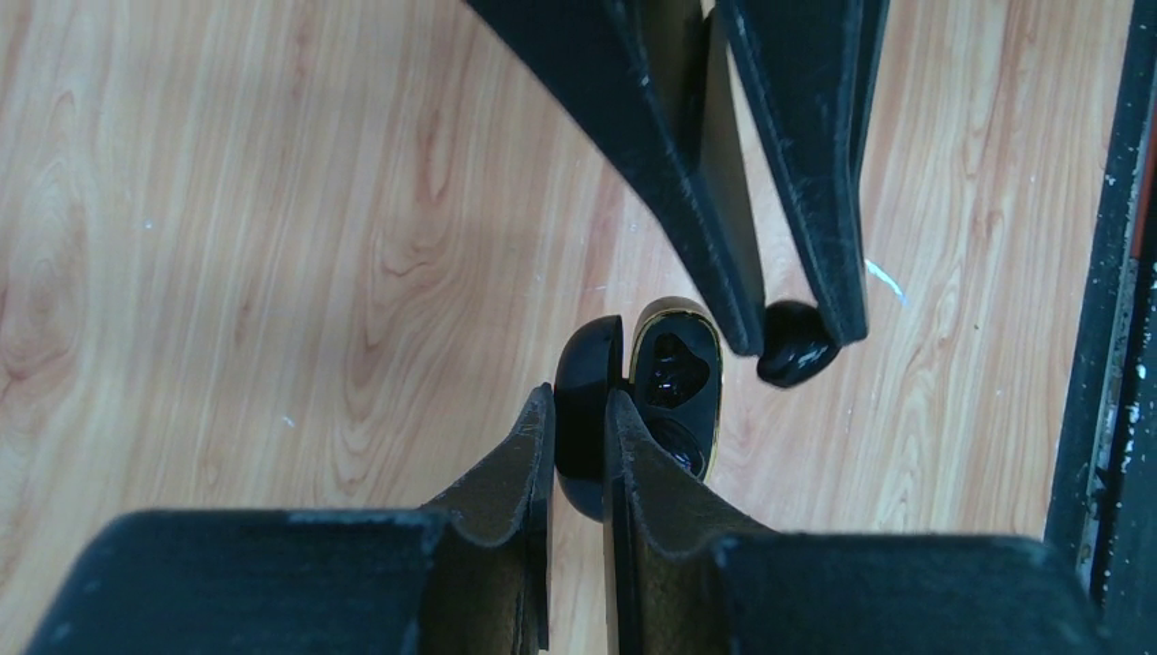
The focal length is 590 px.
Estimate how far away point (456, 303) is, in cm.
31.0
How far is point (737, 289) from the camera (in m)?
0.101
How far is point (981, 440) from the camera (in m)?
0.318
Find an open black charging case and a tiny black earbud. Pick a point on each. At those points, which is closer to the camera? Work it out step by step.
Open black charging case: at (678, 375), depth ≈ 14.5 cm
Tiny black earbud: at (796, 347), depth ≈ 10.9 cm
Comparison: 10.9 < 14.5
Closer to the camera: tiny black earbud
